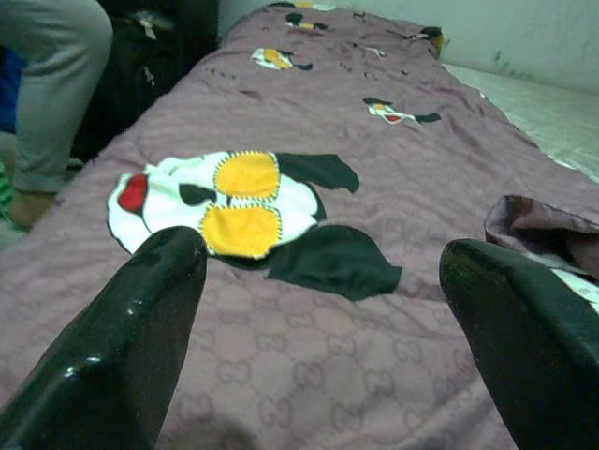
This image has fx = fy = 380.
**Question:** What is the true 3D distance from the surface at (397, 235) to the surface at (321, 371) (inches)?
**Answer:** 6.4 inches

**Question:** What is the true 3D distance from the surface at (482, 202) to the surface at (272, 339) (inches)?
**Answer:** 12.4 inches

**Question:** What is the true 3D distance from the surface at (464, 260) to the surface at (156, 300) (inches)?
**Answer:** 2.7 inches

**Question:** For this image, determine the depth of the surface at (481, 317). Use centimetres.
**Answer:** 8.3 centimetres

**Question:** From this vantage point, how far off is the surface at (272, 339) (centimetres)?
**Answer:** 20.5 centimetres

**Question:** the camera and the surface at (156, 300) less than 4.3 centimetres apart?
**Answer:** no

